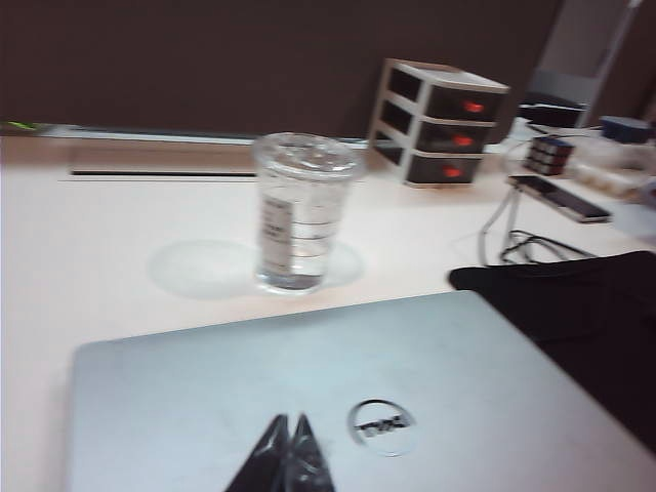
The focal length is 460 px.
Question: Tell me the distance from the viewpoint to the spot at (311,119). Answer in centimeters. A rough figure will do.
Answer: Estimated at 76 centimeters.

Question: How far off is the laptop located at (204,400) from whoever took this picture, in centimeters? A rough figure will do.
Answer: About 27 centimeters from the camera.

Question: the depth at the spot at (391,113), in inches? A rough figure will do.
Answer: Roughly 29 inches.

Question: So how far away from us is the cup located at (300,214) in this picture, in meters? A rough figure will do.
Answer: I'd estimate 0.36 meters.

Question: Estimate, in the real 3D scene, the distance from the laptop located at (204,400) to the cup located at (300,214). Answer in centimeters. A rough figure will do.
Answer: About 16 centimeters apart.

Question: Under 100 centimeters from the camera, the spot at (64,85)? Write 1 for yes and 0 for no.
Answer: 1

